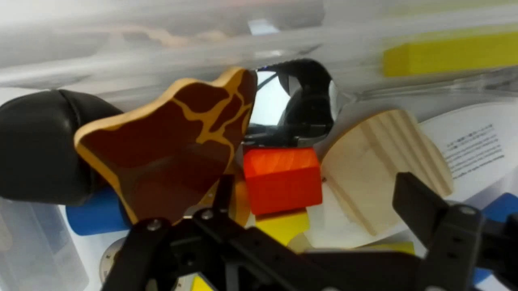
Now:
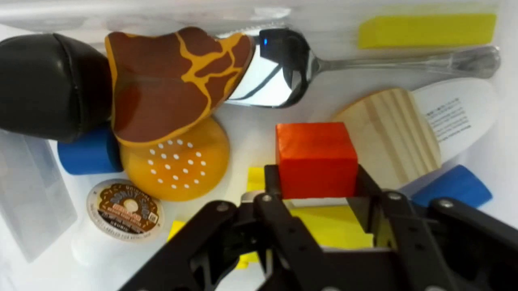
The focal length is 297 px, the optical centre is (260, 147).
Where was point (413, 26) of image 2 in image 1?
[447, 50]
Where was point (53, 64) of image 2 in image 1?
[59, 124]
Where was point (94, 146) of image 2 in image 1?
[106, 206]
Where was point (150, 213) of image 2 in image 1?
hidden
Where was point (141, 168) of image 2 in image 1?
hidden
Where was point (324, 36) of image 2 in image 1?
[346, 67]
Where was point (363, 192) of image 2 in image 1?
on the gripper
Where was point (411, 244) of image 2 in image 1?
on the gripper
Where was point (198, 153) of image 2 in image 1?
hidden
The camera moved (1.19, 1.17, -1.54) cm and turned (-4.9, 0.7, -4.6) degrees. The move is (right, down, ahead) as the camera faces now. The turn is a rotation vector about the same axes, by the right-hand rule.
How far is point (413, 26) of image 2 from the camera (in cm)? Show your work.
Match in image 1: (447, 50)
Lens distortion: small
Without the rotation = (447, 50) rotated by (4.9, -0.7, 4.6) degrees = (456, 38)
Shift in x = 456 - 413 = 43 px
Pixels from centre = 456 - 260 = 196 px
Depth = (focal length * move right - pixels from centre * move ahead) / shift = (297 * 1.19 - 196 * (-1.54)) / 43 = (353.43 - (-301.84)) / 43 = 655.27 / 43 = 15.2 cm
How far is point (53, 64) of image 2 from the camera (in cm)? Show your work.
Match in image 1: (59, 124)
Lens distortion: small
Without the rotation = (59, 124) rotated by (4.9, -0.7, 4.6) degrees = (55, 81)
Shift in y = 81 - 64 = 17 px
Pixels from centre = 81 - 147 = -66 px
Depth = (focal length * move down - pixels from centre * move ahead) / shift = (297 * 1.17 - (-66) * (-1.54)) / 17 = (347.49 - 101.64) / 17 = 245.85 / 17 = 14.5 cm
